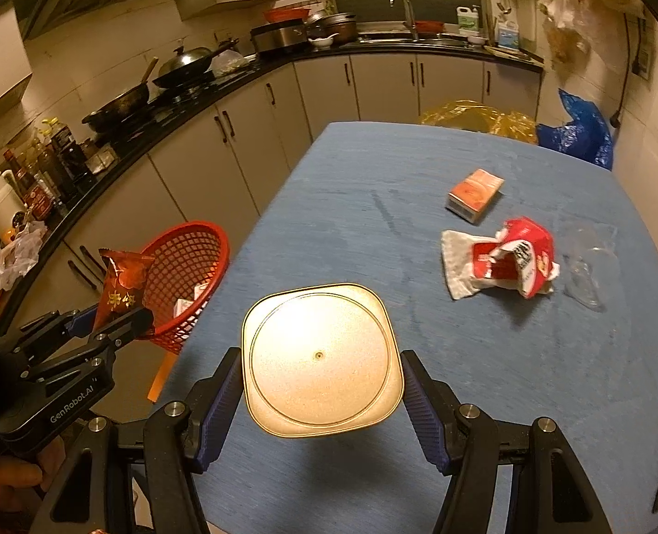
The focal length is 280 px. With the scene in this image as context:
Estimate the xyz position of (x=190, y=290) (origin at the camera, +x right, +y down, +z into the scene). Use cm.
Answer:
(-25.8, 4.2, 48.3)

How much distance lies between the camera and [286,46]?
1278 mm

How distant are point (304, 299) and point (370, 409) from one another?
5.4 cm

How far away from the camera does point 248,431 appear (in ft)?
0.686

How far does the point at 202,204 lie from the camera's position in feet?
3.367

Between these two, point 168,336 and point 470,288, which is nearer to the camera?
point 470,288

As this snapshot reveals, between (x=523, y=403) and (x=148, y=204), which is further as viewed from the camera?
(x=148, y=204)

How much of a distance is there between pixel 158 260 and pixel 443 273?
0.436 meters

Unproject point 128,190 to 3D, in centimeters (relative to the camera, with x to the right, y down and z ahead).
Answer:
(-61.5, -24.4, 69.2)

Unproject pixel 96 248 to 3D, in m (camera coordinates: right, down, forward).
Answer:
(-0.674, -0.063, 0.618)

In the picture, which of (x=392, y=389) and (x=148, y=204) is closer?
(x=392, y=389)

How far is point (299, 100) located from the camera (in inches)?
61.37

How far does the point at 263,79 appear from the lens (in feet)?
3.892

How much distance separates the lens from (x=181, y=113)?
2.681 ft

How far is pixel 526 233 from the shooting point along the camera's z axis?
0.750 ft

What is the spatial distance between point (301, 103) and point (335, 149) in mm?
1374

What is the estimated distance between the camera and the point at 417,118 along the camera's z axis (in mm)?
1448

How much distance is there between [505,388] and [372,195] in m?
0.296

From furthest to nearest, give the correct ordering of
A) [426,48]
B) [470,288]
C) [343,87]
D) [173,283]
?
1. [343,87]
2. [426,48]
3. [173,283]
4. [470,288]

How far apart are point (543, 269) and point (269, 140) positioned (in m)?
1.434

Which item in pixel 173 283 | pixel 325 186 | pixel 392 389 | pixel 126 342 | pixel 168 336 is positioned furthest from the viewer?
pixel 173 283

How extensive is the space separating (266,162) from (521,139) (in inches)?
46.71

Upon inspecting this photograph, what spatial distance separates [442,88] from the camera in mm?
1242
